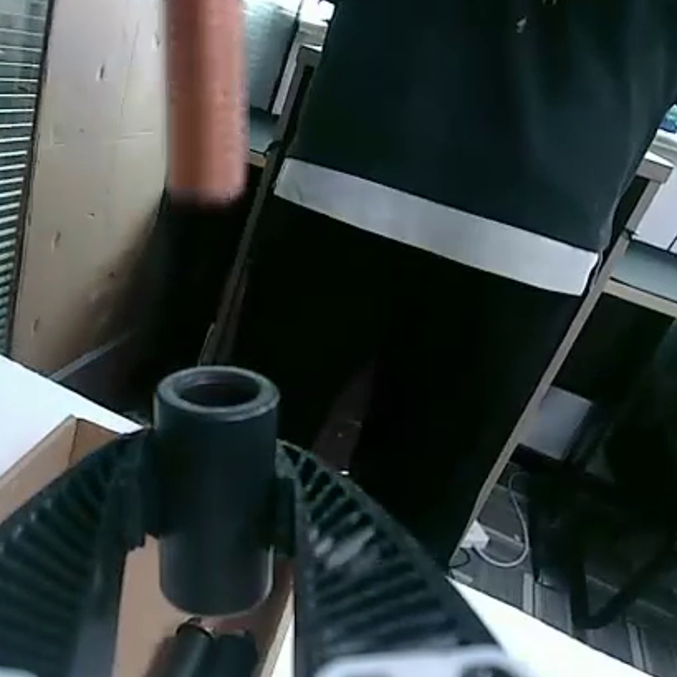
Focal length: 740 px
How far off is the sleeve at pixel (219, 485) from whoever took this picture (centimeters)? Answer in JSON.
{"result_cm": 12.6}
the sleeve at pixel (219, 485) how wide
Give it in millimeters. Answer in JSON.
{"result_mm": 22}
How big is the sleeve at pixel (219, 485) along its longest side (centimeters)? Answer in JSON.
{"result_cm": 4.6}
